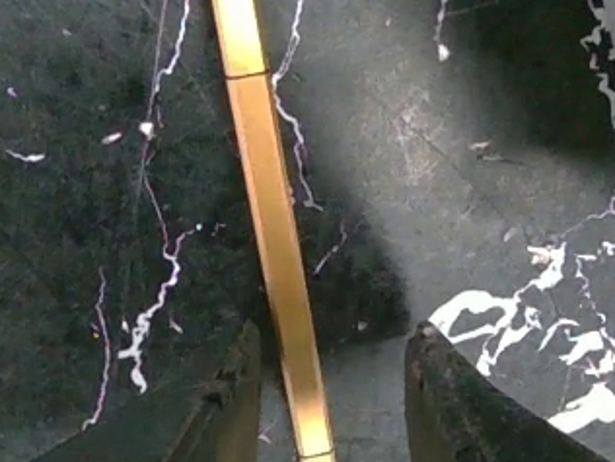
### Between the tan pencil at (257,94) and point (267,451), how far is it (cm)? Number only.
7.1

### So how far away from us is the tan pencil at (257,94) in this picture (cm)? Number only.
13.0

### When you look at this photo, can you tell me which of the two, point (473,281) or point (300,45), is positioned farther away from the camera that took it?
point (473,281)

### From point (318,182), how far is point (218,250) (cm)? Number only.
2.0

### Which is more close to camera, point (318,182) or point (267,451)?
point (318,182)

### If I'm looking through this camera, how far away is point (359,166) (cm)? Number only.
13.9

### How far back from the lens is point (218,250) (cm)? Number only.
14.2

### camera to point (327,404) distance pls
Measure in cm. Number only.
15.8

